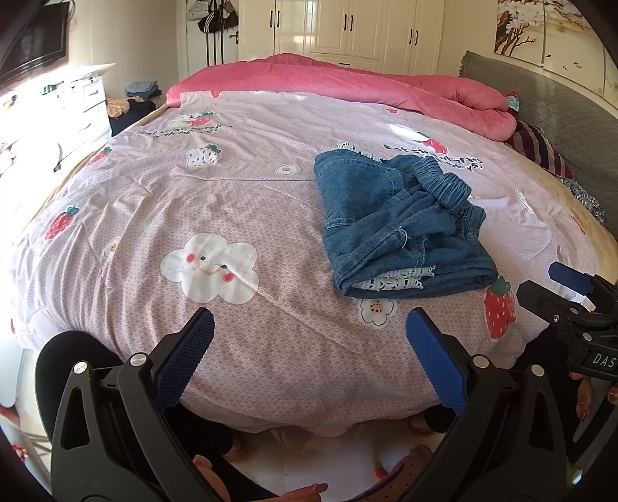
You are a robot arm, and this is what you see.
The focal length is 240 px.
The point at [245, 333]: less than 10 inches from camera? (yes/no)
yes
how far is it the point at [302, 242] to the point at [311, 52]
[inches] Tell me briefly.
Just about 109.5 inches.
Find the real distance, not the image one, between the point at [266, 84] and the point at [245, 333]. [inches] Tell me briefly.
Somewhere around 31.7 inches.
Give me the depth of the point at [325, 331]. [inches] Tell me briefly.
Looks like 7.0 inches.
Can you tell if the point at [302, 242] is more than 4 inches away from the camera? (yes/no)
yes
